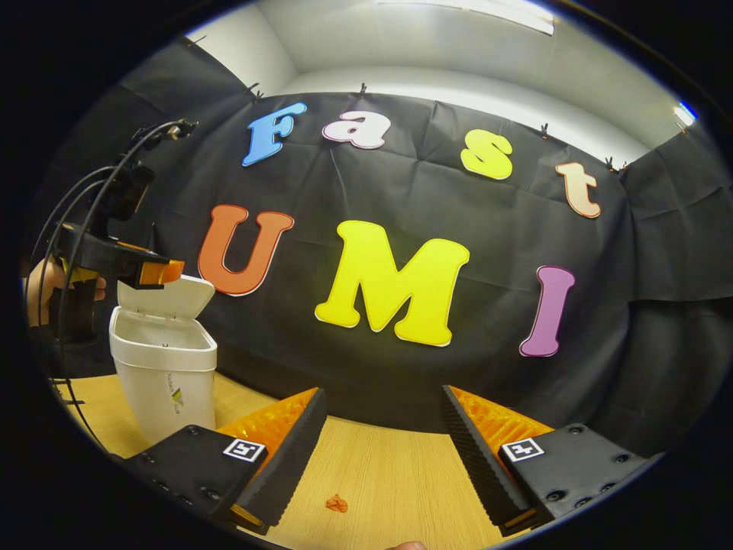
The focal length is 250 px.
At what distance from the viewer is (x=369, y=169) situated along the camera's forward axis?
747mm

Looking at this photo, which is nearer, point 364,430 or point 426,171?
point 364,430

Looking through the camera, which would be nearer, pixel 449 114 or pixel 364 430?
pixel 364 430

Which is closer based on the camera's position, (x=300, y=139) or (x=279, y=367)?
(x=279, y=367)

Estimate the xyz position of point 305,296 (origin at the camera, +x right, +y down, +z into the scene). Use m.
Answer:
(-0.183, 0.069, 0.700)

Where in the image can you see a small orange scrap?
[336, 503]

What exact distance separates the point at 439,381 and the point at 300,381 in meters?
0.439

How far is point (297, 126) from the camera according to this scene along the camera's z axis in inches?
31.62

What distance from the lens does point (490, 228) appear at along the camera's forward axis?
2.286 ft

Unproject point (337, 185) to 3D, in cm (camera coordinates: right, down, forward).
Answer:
(-9.9, -33.4, 74.5)

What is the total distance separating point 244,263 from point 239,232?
12.7 centimetres

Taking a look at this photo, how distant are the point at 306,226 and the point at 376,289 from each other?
31.4 centimetres

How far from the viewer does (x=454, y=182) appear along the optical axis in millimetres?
744

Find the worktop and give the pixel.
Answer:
(384, 473)

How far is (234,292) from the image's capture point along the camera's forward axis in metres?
0.718

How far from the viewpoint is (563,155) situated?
71.2 centimetres

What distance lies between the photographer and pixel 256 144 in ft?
2.623

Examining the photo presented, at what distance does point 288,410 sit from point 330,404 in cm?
70.0

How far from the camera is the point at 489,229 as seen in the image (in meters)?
0.696
